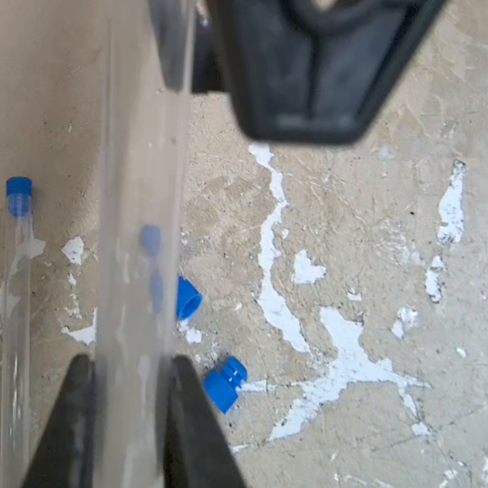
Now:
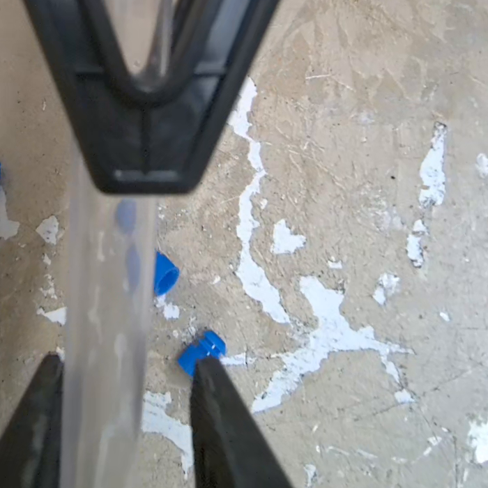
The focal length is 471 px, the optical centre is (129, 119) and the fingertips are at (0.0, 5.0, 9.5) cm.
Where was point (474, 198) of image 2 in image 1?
out of view
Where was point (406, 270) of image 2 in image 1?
[424, 305]
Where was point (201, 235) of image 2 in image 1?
[223, 262]
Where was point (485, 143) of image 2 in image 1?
out of view
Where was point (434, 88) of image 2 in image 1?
[454, 127]
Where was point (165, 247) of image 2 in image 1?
[188, 273]
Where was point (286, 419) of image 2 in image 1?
[305, 446]
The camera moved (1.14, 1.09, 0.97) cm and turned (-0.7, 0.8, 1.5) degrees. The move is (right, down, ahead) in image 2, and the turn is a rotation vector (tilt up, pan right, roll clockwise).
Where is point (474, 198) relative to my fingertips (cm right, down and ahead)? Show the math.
Same point in image 1: out of view, so can't triangulate
Depth by eye: about 21.6 cm
Right of the camera: about 15.9 cm
Down from the camera: about 3.4 cm
Offset = (right, down, depth) - fingertips = (15.9, 3.4, 21.6) - (0.0, 5.0, 9.5) = (15.9, -1.6, 12.1) cm
Between the fingers? no
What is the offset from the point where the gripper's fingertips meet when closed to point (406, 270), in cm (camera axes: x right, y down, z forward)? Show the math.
Same point in image 1: (424, 305)
Lens distortion: small, but non-square pixels can throw off triangulation
Depth by eye: about 21.1 cm
Right of the camera: about 12.5 cm
Down from the camera: about 6.3 cm
Offset = (right, down, depth) - fingertips = (12.5, 6.3, 21.1) - (0.0, 5.0, 9.5) = (12.5, 1.3, 11.6) cm
Between the fingers? no
